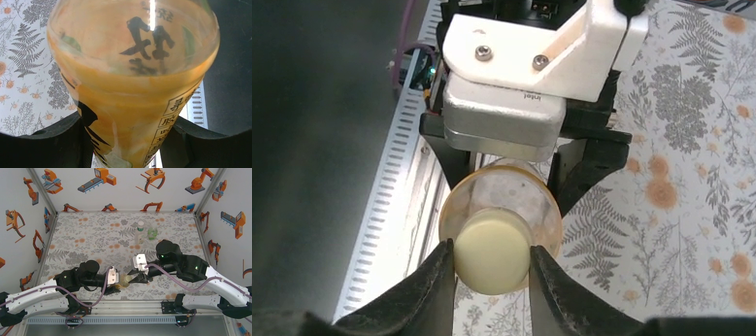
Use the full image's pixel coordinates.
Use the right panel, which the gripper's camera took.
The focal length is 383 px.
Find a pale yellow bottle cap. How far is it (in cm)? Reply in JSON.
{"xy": [492, 253], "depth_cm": 14.1}
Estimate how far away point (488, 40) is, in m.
0.14
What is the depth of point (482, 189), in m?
0.17
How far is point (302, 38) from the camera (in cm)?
54.6
